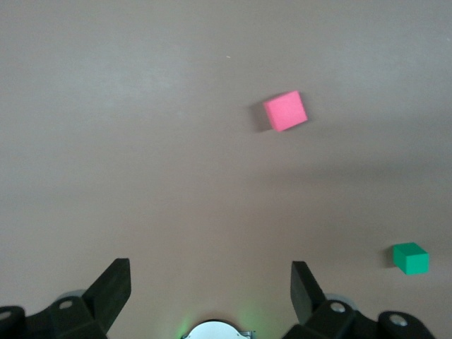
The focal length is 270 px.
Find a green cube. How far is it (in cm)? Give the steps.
Pixel: (410, 258)
Edge pixels: (411, 243), (411, 274)
Apparent span = 274 - 243 = 31 px
True span ~ 7.1 cm
Depth = focal length * true span / apparent span = 270 * 7.1 / 31 = 61.8 cm
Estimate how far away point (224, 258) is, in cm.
66.0
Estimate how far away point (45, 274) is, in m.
0.67
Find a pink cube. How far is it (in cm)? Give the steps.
Pixel: (286, 113)
Edge pixels: (268, 118), (302, 104)
Apparent span = sqrt((302 - 268)**2 + (118 - 104)**2) = 37 px
True span ~ 6.6 cm
Depth = focal length * true span / apparent span = 270 * 6.6 / 37 = 48.2 cm
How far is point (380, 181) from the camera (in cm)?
61.0
